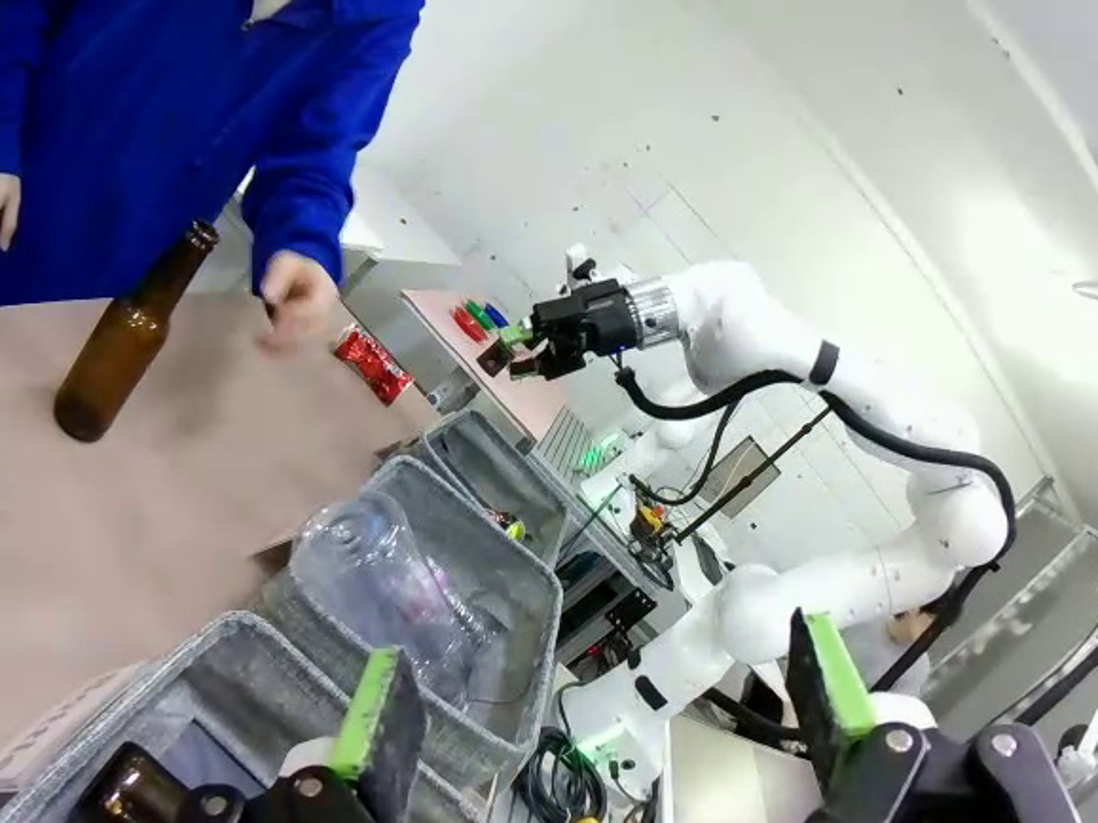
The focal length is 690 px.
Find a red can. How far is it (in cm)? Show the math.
Location: (372, 365)
Edge pixels: (345, 338), (401, 395)
Size in the image = sqrt((401 - 345)^2 + (395 - 338)^2) = 80 px
Real size: about 11.7 cm
Depth = focal length * real size / size in the image = 690 * 11.7 / 80 = 100.9 cm
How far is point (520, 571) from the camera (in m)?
0.716
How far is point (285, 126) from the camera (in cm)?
66.3
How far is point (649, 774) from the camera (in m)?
0.985
